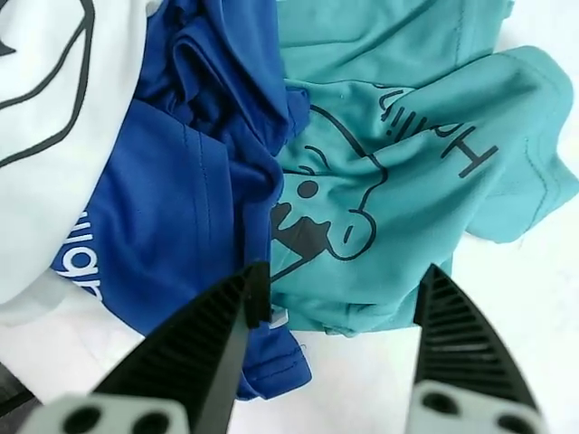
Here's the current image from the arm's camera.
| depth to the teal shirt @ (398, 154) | 0.194 m. |
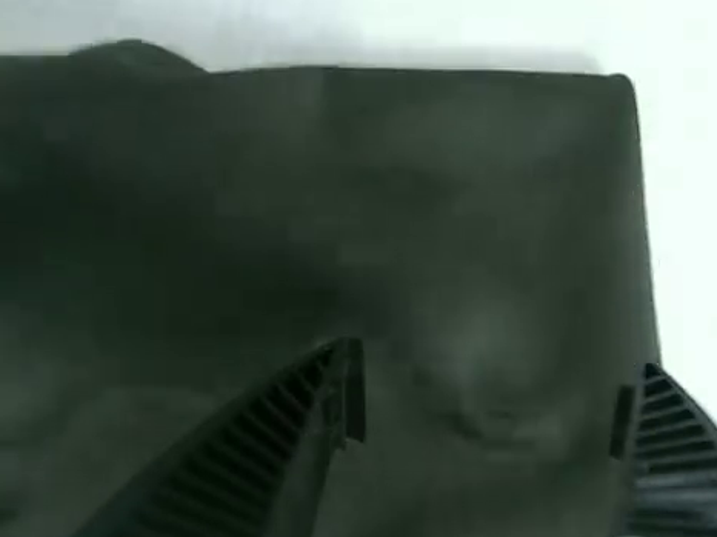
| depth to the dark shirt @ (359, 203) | 0.148 m. |
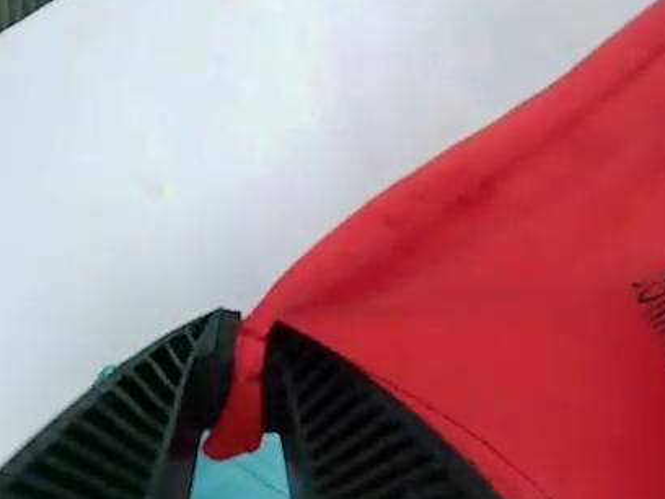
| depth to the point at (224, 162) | 0.389 m. |
